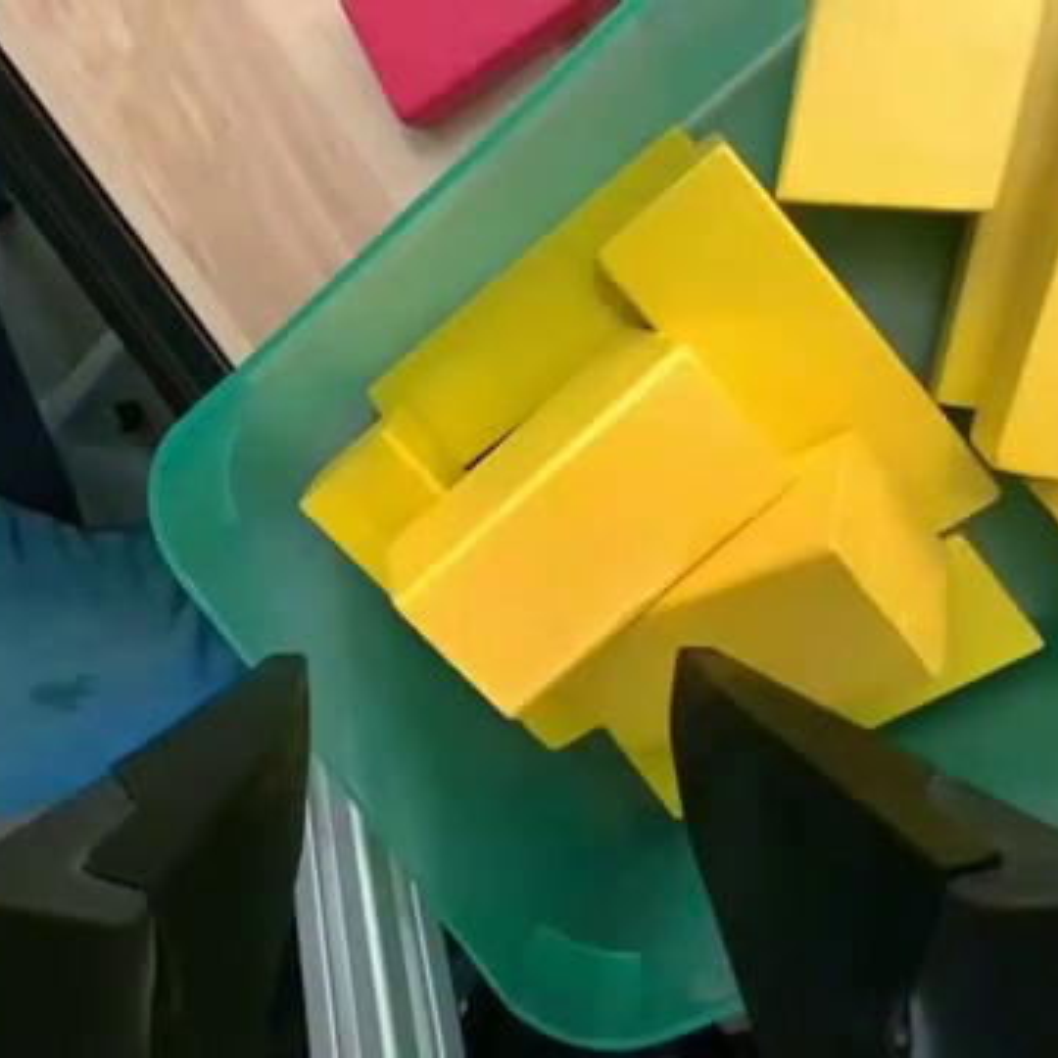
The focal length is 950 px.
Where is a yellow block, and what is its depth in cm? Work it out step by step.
Position in the image: (639, 468)
Endpoints: (432, 643), (725, 394)
Apparent size = sqrt((725 - 432)**2 + (643 - 394)**2) = 385 px
True size ~ 6.2 cm
Depth = focal length * true size / apparent size = 950 * 6.2 / 385 = 15.3 cm
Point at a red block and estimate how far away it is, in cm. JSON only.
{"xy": [445, 45], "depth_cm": 17.7}
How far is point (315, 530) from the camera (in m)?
0.190
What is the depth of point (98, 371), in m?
1.070
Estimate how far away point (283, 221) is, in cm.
20.4
